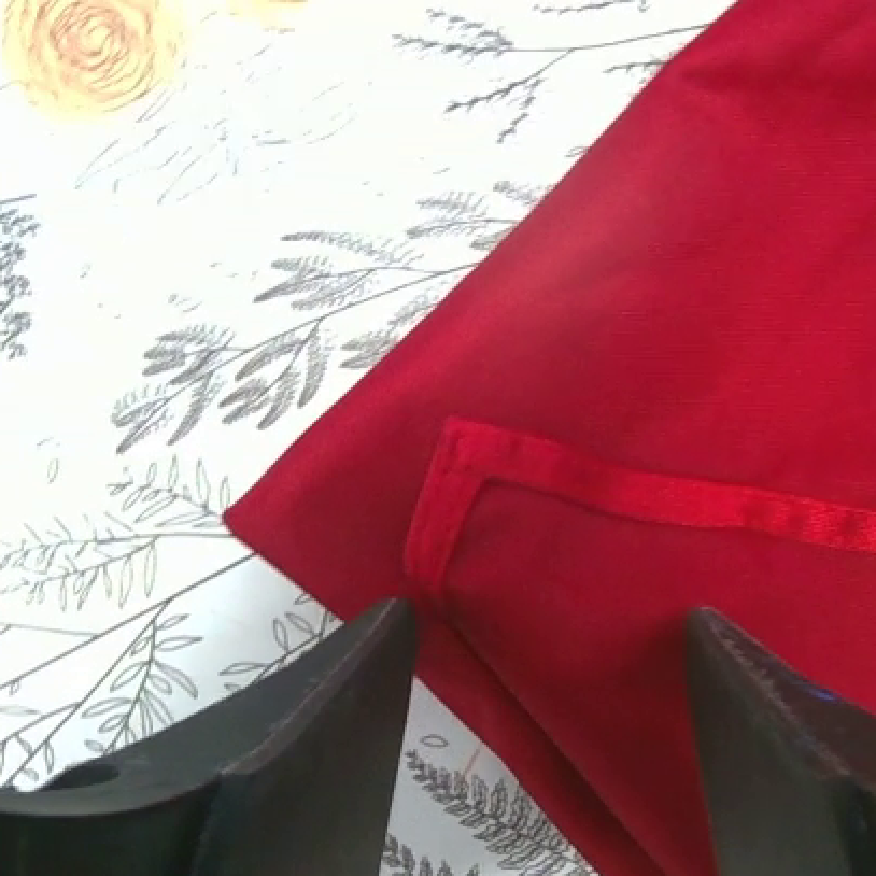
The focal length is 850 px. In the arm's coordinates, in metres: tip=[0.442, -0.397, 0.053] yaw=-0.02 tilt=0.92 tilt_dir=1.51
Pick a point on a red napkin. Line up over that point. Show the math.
Red napkin: pixel (864, 356)
Spot straight below the gripper: (542, 619)
Gap right in the picture ≈ 0.064 m
Gap up in the picture ≈ 0.053 m
Picture right, in the arm's axes = (cos(yaw), sin(yaw)) = (cos(-0.02), sin(-0.02)) = (1.000, -0.020)
Picture up, in the arm's axes = (-sin(yaw), cos(yaw)) = (0.020, 1.000)
Move = gap right * picture right + gap up * picture up = 0.064 * (1.000, -0.020) + 0.053 * (0.020, 1.000) = (0.065, 0.052) m
Goal = tip + move = (0.442, -0.397) + (0.065, 0.052) = (0.507, -0.345) m
Length of the move = sqrt(0.065^2 + 0.052^2) = 0.083 m
Lined up before moving (within 0.02 m)? 0.083 >= 0.02, so no
